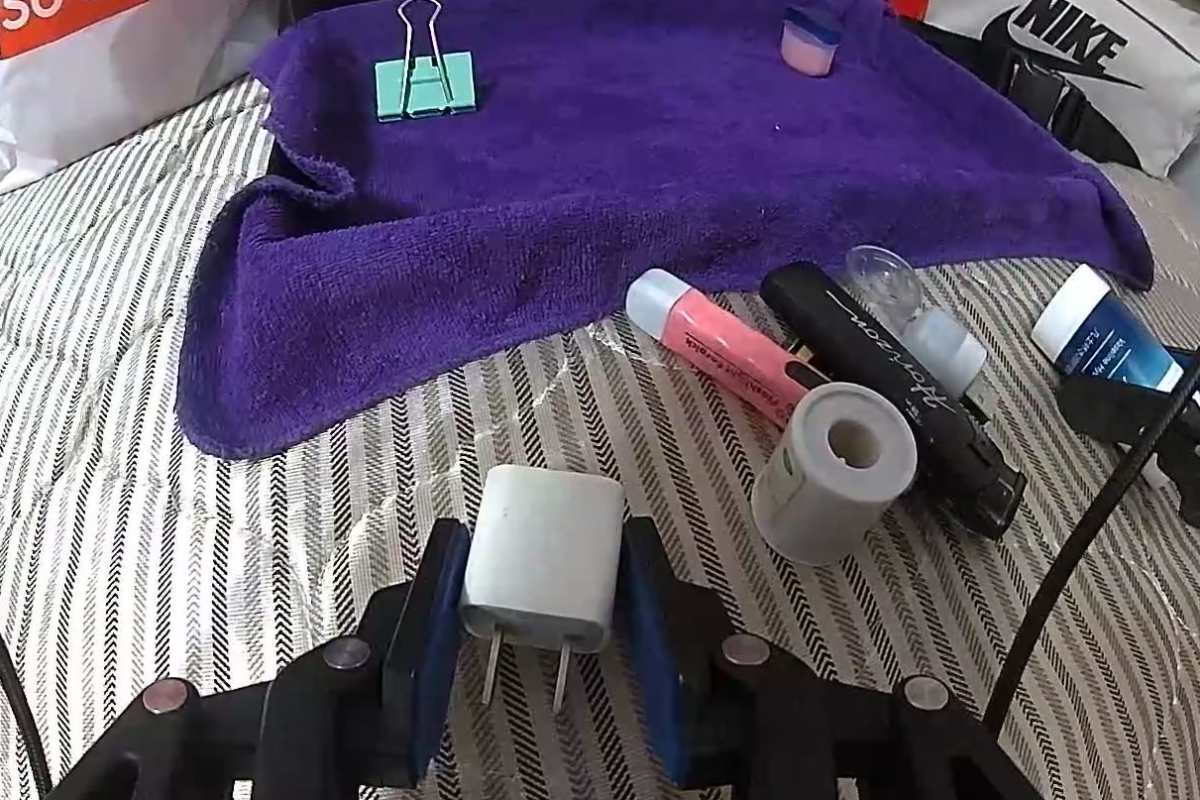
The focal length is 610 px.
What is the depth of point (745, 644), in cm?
7.6
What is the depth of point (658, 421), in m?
0.147
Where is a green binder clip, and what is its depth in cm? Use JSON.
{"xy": [415, 84], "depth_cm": 22.9}
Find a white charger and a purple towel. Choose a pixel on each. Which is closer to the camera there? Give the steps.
White charger: at (548, 532), depth ≈ 10.3 cm
Purple towel: at (641, 125), depth ≈ 22.8 cm
Comparison: 10.3 < 22.8
Closer: white charger
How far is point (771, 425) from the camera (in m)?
0.146
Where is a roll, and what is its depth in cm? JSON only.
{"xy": [845, 456], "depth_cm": 11.5}
